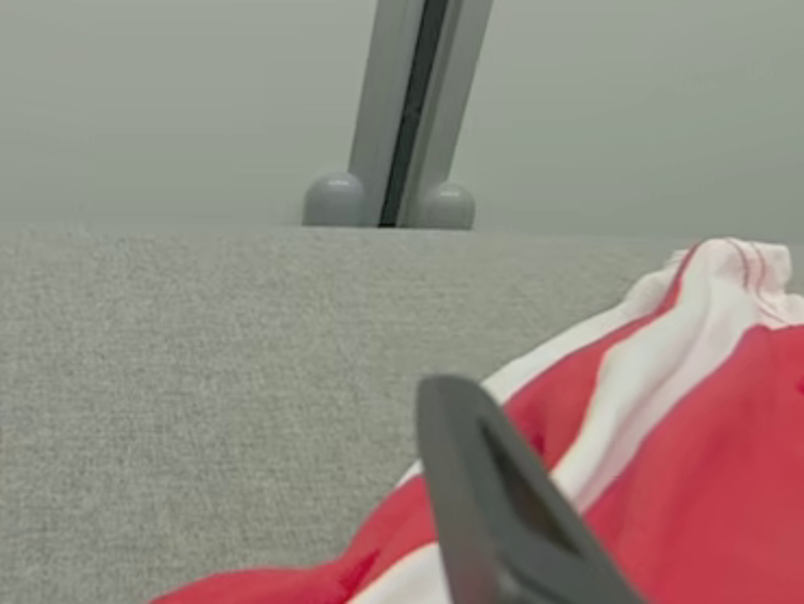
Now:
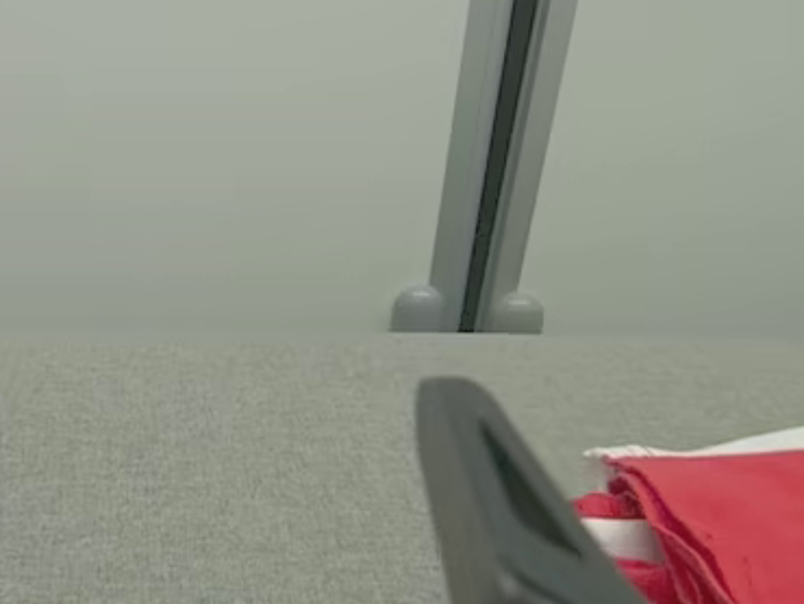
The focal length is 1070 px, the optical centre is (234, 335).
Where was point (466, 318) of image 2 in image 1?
[388, 210]
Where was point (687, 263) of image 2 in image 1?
[637, 155]
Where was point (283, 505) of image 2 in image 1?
[163, 473]
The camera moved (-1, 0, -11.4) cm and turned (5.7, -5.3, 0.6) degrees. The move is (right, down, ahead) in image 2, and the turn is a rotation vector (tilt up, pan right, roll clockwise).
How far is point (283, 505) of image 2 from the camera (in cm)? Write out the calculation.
In image 1: (163, 473)
Lens distortion: small
Corrected for the turn = (163, 473) rotated by (-5.7, 5.3, -0.6) degrees = (264, 583)
Parallax in y = 583 - 505 = 78 px
Pixels from centre = 583 - 335 = 248 px
Depth = (focal length · move down - pixels from centre · move ahead) / parallax = (1070 · 0 - 248 · (-11.4)) / 78 = (0 - (-2827.2)) / 78 = 2827.2 / 78 = 36.2 cm
